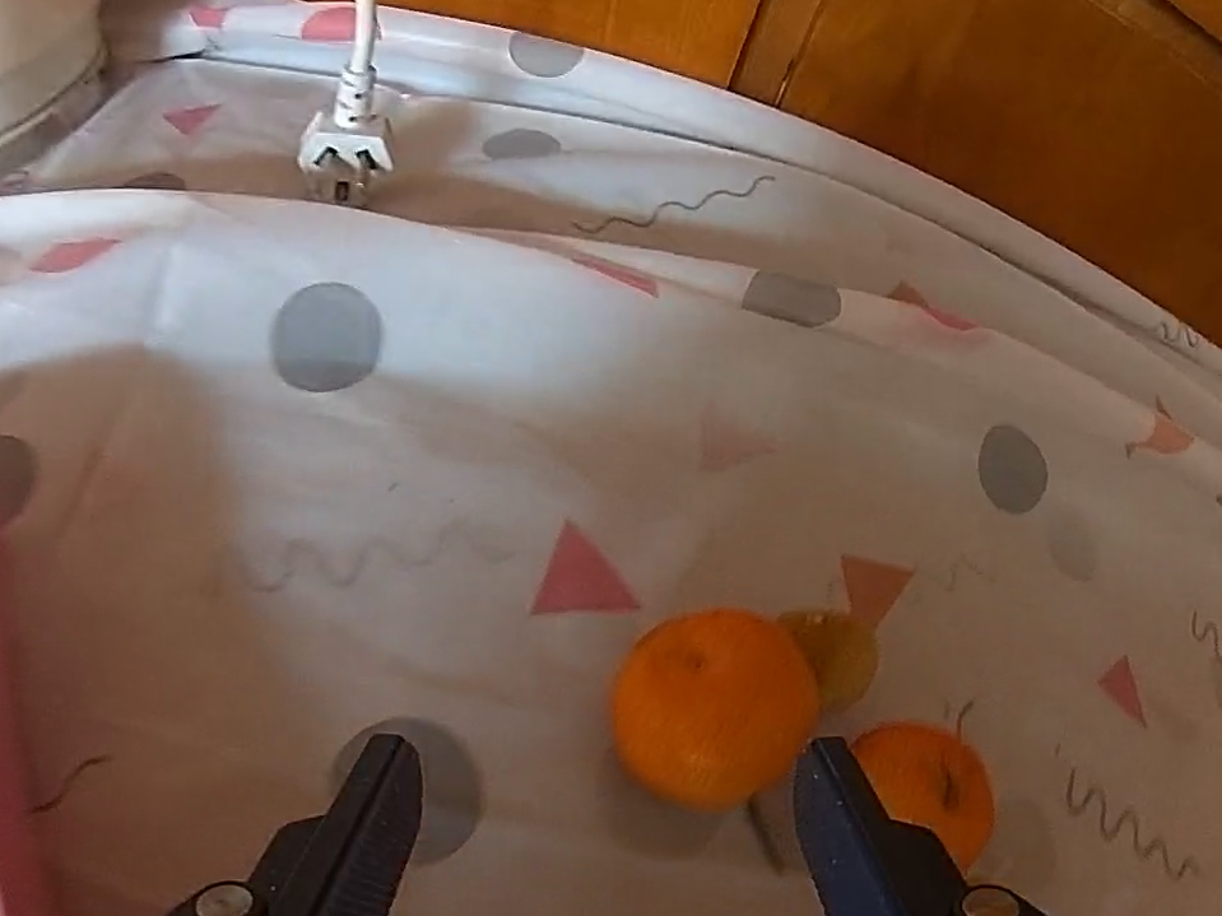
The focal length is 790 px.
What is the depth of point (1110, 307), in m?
0.317
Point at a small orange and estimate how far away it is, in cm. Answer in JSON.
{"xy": [715, 693], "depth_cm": 14.4}
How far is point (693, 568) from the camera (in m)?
0.195
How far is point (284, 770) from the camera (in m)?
0.142
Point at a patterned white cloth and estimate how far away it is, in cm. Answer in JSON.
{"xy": [645, 348], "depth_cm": 21.2}
